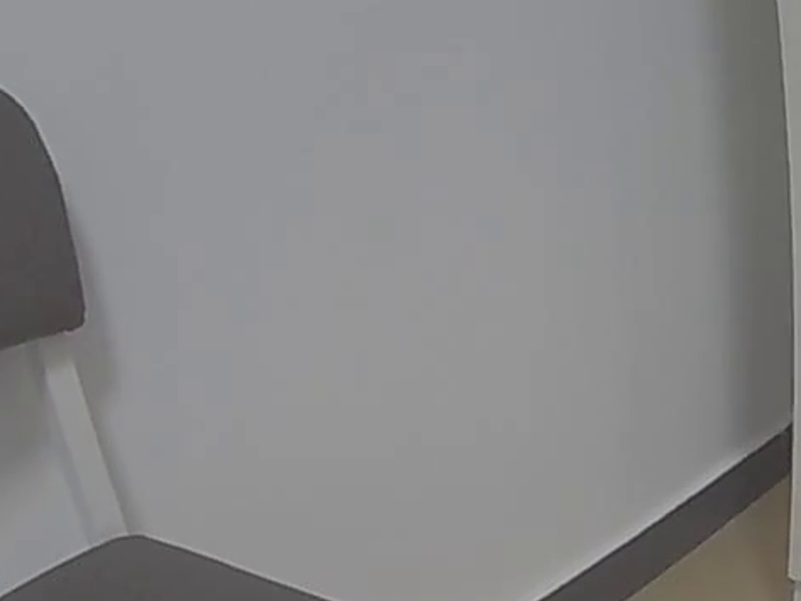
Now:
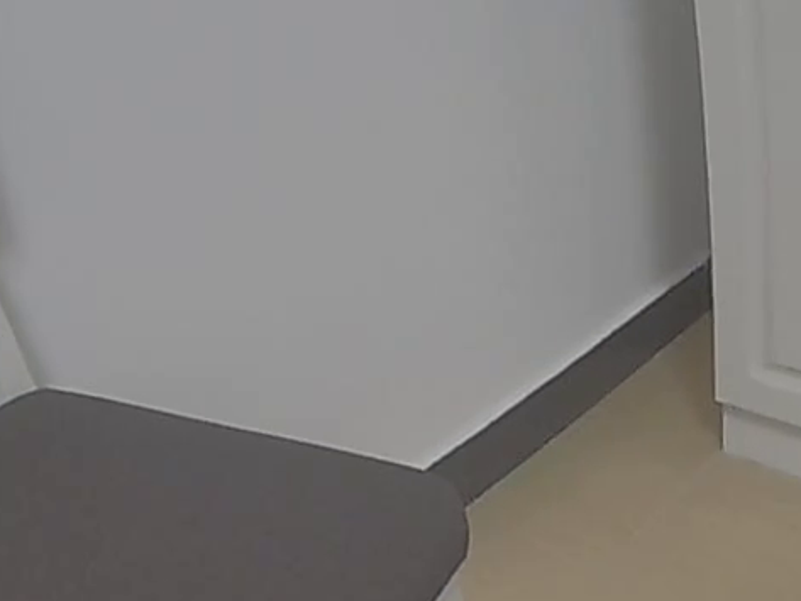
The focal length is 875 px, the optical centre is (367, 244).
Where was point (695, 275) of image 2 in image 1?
[772, 444]
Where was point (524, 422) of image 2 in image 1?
[593, 587]
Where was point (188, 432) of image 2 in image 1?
out of view
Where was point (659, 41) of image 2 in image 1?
[748, 212]
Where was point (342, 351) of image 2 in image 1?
[422, 511]
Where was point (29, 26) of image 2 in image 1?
[148, 182]
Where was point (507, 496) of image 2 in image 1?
out of view
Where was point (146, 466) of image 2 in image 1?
out of view
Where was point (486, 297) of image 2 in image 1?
[566, 463]
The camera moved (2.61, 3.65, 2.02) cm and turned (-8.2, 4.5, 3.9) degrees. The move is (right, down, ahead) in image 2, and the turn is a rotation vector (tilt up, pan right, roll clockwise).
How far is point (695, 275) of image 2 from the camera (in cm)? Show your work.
Same point in image 1: (772, 444)
Lens distortion: too large to triangulate
Depth by eye ≈ 133.9 cm
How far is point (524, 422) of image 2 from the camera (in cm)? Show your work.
Same point in image 1: (593, 587)
Lens distortion: too large to triangulate
Depth by eye ≈ 111.5 cm
